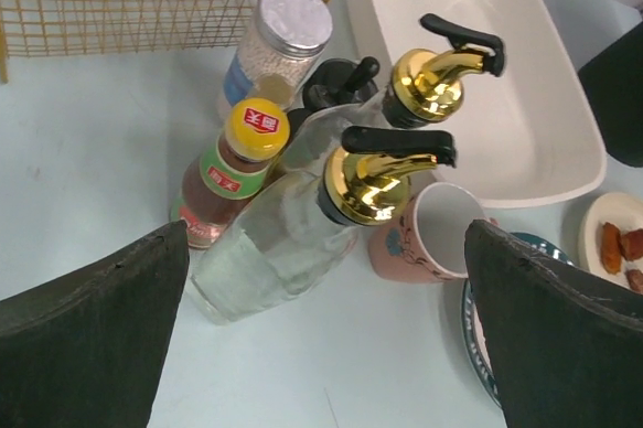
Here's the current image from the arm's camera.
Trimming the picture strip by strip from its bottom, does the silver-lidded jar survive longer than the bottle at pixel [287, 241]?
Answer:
yes
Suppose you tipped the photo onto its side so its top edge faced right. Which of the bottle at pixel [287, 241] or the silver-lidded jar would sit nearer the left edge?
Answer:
the bottle
